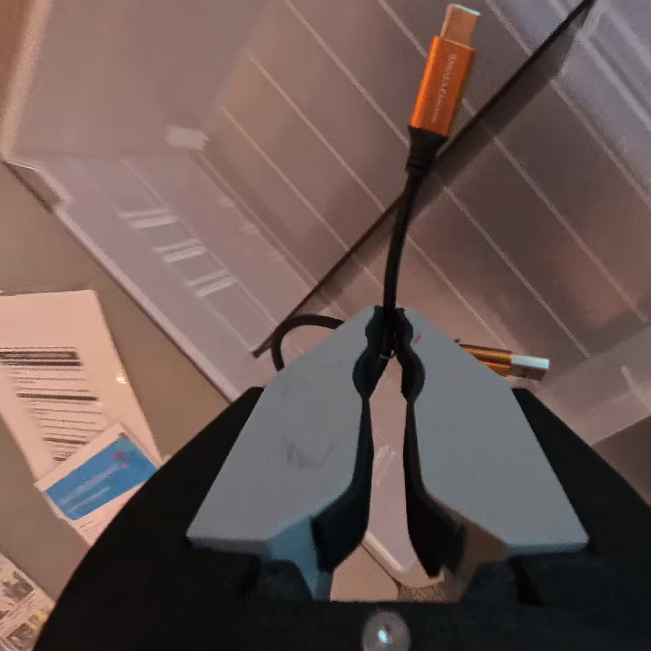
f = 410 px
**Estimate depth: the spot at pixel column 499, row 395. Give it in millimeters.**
88 mm.

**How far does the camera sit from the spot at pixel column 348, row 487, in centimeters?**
7 cm.

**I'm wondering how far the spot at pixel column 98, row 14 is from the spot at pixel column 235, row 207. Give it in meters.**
0.12 m.

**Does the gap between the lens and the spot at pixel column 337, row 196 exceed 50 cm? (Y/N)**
N.

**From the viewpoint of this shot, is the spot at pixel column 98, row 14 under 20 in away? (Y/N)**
Y.

